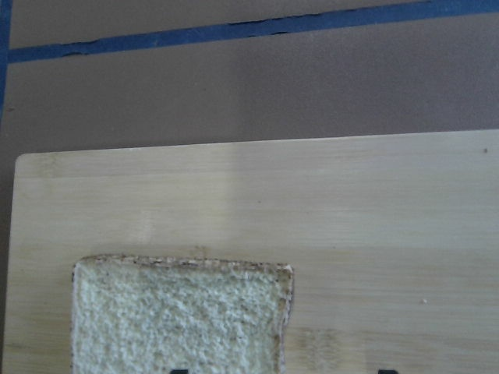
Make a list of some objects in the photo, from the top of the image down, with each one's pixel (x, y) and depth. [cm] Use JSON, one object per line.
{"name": "blue tape", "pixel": [5, 11], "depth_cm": 25.0}
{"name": "blue tape", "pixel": [20, 58], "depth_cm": 24.2}
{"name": "wooden cutting board", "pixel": [391, 242], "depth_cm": 17.1}
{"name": "bread slice", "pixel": [132, 315], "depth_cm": 18.4}

